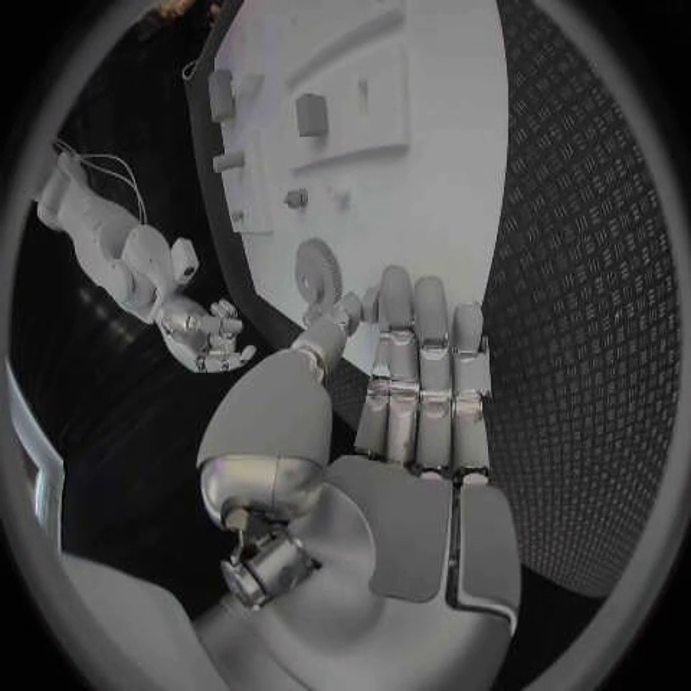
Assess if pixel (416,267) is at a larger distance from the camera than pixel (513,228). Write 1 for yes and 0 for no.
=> 1
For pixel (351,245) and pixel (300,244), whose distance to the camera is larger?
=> pixel (300,244)
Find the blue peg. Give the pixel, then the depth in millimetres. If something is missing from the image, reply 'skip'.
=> skip
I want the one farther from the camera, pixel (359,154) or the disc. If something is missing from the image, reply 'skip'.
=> disc
